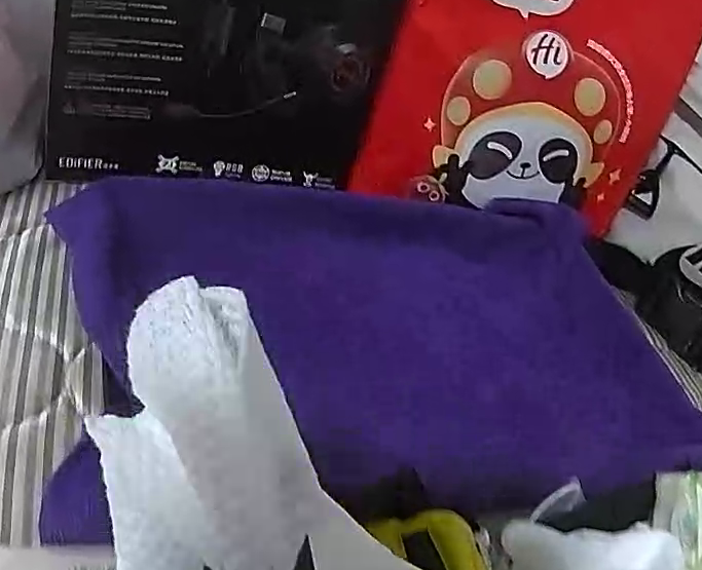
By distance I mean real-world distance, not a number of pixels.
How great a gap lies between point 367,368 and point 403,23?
21.8 centimetres

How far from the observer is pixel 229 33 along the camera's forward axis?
0.353 metres

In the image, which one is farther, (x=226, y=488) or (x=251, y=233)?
(x=251, y=233)

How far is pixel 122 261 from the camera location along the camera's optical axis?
0.298m

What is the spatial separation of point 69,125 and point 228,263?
5.42 inches

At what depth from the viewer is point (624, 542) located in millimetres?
239

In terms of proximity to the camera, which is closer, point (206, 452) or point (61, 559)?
point (206, 452)

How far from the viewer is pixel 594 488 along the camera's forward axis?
0.276 meters

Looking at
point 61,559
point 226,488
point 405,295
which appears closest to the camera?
point 226,488

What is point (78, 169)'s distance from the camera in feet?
1.244

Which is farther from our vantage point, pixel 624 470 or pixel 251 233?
pixel 251 233

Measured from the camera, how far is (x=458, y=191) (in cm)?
44.7

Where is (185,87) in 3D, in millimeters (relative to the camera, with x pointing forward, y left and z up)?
(367, 97, 124)

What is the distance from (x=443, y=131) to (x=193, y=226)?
18.2 centimetres

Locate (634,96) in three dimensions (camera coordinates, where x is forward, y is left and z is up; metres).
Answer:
(0.429, -0.216, 0.148)

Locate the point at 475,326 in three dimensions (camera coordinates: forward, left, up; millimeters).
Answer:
(380, -76, -24)

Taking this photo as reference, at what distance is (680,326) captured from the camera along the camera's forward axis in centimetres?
45.8

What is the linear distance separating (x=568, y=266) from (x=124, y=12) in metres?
0.334

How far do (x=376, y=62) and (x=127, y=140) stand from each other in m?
0.165

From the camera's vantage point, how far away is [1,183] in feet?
1.138

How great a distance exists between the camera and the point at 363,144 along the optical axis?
1.396 ft

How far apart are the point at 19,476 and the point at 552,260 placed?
36.8cm

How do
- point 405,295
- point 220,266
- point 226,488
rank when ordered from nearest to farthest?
point 226,488
point 220,266
point 405,295
